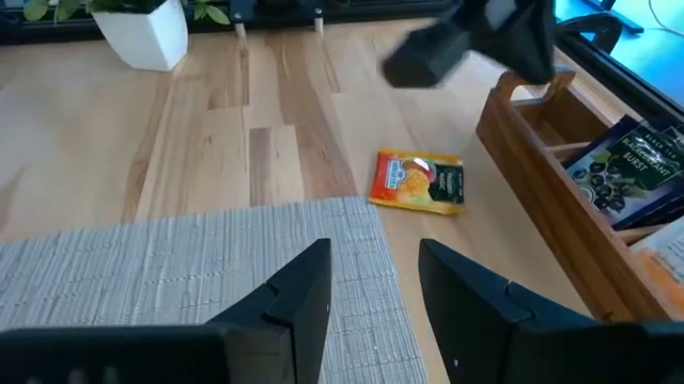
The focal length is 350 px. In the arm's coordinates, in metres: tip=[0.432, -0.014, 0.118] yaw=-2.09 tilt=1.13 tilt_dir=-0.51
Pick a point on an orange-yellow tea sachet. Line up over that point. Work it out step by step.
Orange-yellow tea sachet: at (419, 177)
Where the gripper would land: (373, 374)
Offset right in the image: about 0.047 m
Offset up in the image: about 0.156 m
Image right, in the arm's axes = (cos(yaw), sin(yaw)) = (cos(-2.09), sin(-2.09)) = (-0.496, -0.868)
Image up, in the arm's axes = (-sin(yaw), cos(yaw)) = (0.868, -0.496)
Move = offset right * image right + offset up * image up = 0.047 * (-0.496, -0.868) + 0.156 * (0.868, -0.496) = (0.112, -0.118) m
Target = tip + move = (0.432, -0.014) + (0.112, -0.118) = (0.544, -0.132) m
Length of the move = sqrt(0.112^2 + (-0.118)^2) = 0.163 m
Lined up already (within 0.02 m)? 0.163 >= 0.02, so no
